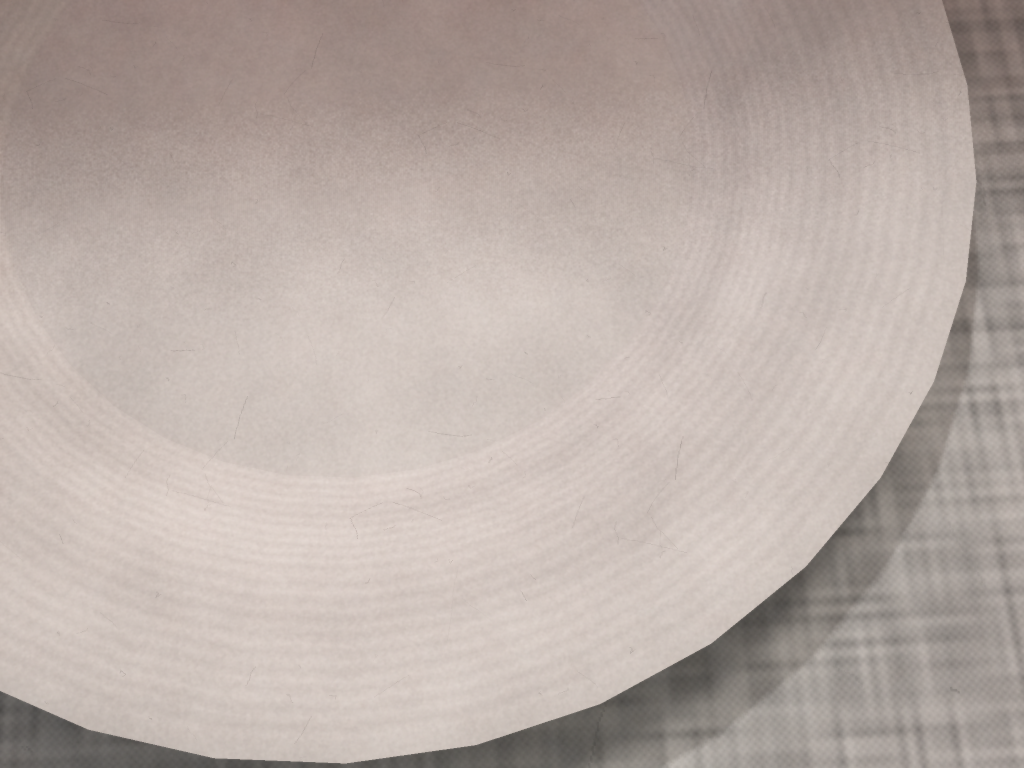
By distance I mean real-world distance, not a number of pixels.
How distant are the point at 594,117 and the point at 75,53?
0.098 metres

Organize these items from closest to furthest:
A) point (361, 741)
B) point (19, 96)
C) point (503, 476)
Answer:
point (361, 741)
point (503, 476)
point (19, 96)

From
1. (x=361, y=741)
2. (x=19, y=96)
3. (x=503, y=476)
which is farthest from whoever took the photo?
(x=19, y=96)

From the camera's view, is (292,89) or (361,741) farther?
(292,89)

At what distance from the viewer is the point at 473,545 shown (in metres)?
0.212

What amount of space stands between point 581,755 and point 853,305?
0.086m

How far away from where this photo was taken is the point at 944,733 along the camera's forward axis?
0.212 m

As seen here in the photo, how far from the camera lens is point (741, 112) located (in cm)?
24.3

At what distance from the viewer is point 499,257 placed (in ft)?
0.775

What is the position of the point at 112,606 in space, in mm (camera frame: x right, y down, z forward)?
(-61, 34, 205)

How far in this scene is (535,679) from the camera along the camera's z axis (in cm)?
19.9

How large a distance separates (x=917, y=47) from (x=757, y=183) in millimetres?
38

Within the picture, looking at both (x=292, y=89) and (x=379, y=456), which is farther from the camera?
(x=292, y=89)

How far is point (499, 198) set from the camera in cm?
24.0

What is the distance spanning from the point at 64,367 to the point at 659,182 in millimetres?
109

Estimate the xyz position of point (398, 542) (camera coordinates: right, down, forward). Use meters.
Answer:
(-0.018, 0.025, 0.213)

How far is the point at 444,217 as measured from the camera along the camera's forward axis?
23.9 cm

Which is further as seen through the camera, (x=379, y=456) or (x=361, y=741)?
(x=379, y=456)

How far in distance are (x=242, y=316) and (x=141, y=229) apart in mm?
25

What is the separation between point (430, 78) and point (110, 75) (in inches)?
2.35

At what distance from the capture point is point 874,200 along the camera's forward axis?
230 mm

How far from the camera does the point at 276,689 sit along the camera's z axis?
199mm

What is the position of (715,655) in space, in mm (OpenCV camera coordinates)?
(33, 44, 216)
